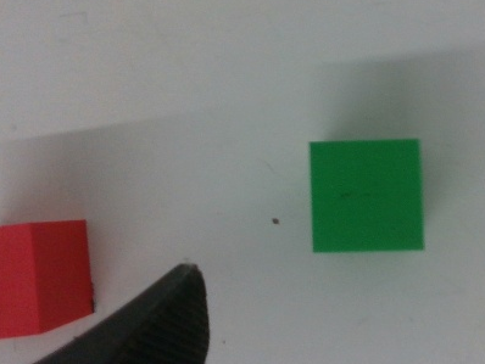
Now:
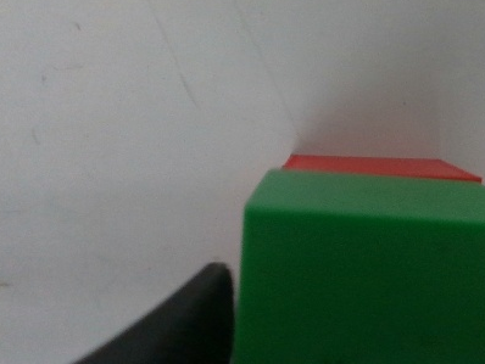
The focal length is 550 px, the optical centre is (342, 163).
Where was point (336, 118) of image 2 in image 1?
[22, 193]
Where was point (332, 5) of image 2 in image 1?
[12, 128]
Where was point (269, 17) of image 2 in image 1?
out of view
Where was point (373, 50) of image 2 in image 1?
[39, 150]
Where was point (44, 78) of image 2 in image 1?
out of view
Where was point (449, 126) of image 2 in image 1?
[90, 189]
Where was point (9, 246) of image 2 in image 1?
out of view
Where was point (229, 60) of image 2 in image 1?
out of view
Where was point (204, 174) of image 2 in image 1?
out of view
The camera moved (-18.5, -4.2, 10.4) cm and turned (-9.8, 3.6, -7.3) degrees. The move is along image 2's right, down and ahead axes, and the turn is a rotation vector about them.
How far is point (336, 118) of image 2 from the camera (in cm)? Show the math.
Same point in image 1: (22, 193)
Lens distortion: small
Corrected for the turn = (22, 193) rotated by (9.8, -3.6, 7.3) degrees = (-25, 53)
Disparity in x = -25 - 336 = -361 px
Pixels from centre = -25 - 342 = -367 px
Depth = (focal length × move right - pixels from centre × move ahead) / disparity = (550 × (-18.5) - (-367) × 10.4) / (-361) = (-10175 - (-3816.8)) / (-361) = -6358.2 / (-361) = 17.6 cm
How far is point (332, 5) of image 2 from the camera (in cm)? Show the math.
Same point in image 1: (12, 128)
Lens distortion: small
Corrected for the turn = (12, 128) rotated by (9.8, -3.6, 7.3) degrees = (-35, -20)
Disparity in x = -35 - 332 = -367 px
Pixels from centre = -35 - 342 = -377 px
Depth = (focal length × move right - pixels from centre × move ahead) / disparity = (550 × (-18.5) - (-377) × 10.4) / (-367) = (-10175 - (-3920.8)) / (-367) = -6254.2 / (-367) = 17.0 cm
